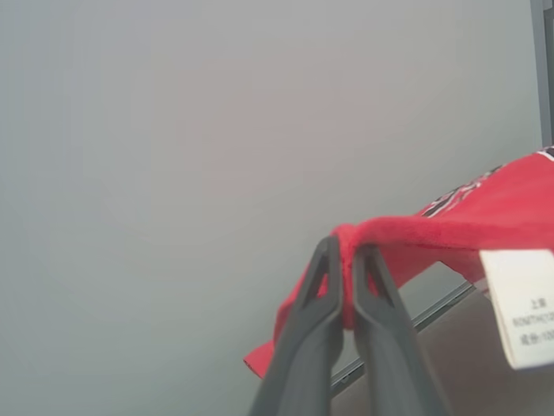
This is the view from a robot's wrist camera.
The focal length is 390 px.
<question>Looking at this photo, what's the depth of the spot at <81, 374>?
(A) 104.5 cm
(B) 50.7 cm</question>
<answer>B</answer>
<question>Compute the norm of the vector from the spot at <245, 265> to the spot at <341, 153>.
(A) 12.7 cm
(B) 19.2 cm</question>
<answer>B</answer>
<question>Is distance camera to the spot at <20, 1> smaller than 20 cm?
(A) Yes
(B) No</question>
<answer>B</answer>
<question>is the spot at <341, 153> more distant from the lens than the spot at <85, 132>
(A) Yes
(B) No</question>
<answer>A</answer>
<question>farther from camera: the spot at <187, 144> than the spot at <245, 265>?
(A) Yes
(B) No</question>
<answer>B</answer>
<question>Estimate how far from the lens the spot at <61, 151> is.
(A) 41.2 cm
(B) 84.3 cm</question>
<answer>A</answer>
<question>Estimate the true distance between the spot at <81, 374> and the spot at <187, 144>.
(A) 13.9 cm
(B) 30.0 cm
(C) 3.0 cm
(D) 6.4 cm</question>
<answer>B</answer>
